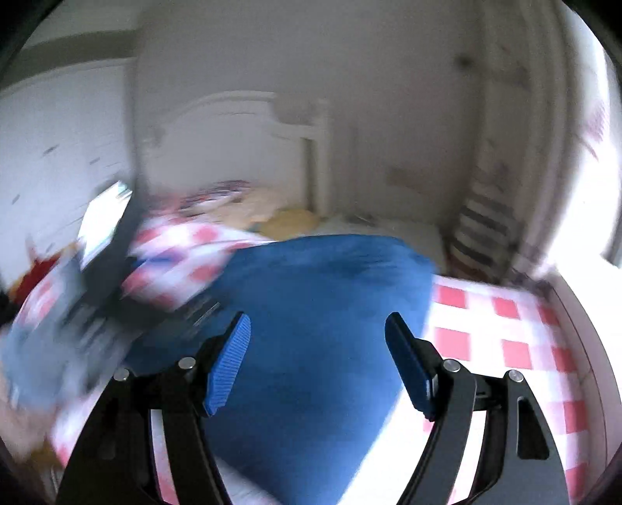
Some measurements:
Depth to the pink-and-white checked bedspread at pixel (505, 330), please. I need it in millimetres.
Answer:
288 mm
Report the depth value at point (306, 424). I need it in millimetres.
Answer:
137 mm
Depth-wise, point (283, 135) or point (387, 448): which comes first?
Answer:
point (387, 448)
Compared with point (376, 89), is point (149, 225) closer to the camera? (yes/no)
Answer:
yes
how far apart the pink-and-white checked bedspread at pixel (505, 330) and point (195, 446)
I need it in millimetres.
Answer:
437 mm
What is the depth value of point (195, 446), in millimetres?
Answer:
40 mm
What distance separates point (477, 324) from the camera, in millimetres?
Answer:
314 mm
